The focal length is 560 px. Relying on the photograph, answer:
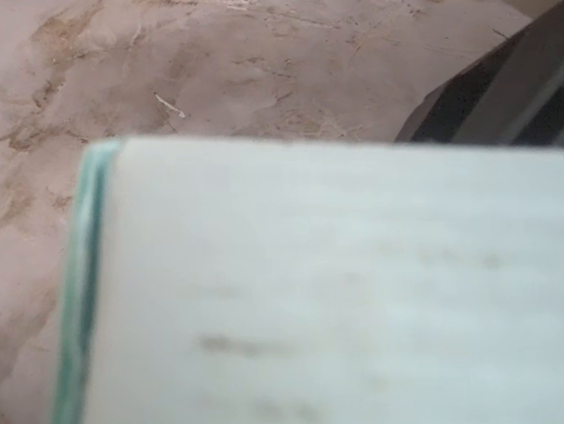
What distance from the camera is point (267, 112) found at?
0.26m

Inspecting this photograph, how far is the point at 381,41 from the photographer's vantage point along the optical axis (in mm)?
329

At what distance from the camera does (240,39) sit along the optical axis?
0.30 meters

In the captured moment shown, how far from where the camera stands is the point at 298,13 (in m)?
0.33

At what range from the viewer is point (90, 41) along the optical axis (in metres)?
0.26

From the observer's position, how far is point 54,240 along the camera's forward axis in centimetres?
17.0
